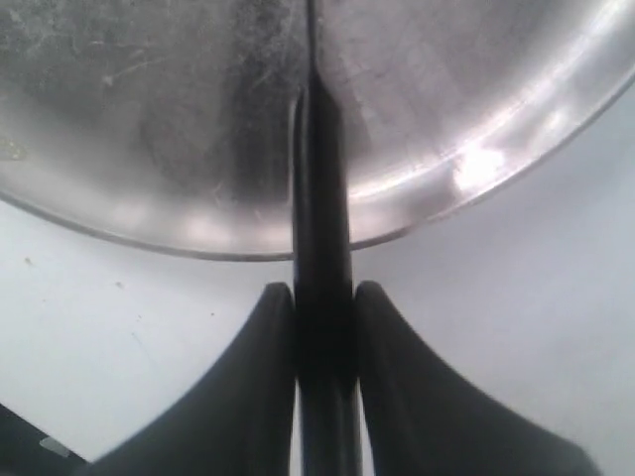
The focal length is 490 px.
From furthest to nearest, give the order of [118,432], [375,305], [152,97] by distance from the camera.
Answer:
[118,432], [152,97], [375,305]

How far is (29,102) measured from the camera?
0.144m

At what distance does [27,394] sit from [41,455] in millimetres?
33

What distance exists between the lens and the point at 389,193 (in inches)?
6.46

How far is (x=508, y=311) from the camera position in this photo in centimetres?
19.2

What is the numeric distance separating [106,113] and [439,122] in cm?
10.2

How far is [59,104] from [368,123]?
0.093 meters

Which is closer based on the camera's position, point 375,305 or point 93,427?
point 375,305

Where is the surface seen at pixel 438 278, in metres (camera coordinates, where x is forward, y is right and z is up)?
(0.182, 0.045, -0.023)

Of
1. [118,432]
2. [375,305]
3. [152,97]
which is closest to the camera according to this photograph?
[375,305]

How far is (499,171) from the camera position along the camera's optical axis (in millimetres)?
163

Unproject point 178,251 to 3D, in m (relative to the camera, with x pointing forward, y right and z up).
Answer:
(0.162, -0.046, -0.012)

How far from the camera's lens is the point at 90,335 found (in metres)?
0.182

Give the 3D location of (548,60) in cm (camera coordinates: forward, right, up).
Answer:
(15.1, 7.1, 4.8)

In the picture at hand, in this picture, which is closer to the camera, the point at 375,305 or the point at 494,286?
the point at 375,305

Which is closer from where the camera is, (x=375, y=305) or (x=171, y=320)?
(x=375, y=305)

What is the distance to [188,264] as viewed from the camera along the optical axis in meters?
0.173

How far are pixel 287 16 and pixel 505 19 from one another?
6.4 centimetres

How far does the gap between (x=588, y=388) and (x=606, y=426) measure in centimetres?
2.6

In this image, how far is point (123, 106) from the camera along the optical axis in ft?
0.483

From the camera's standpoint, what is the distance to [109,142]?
15.1cm

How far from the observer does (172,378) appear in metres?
0.193

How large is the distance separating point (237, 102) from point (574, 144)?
0.368 feet
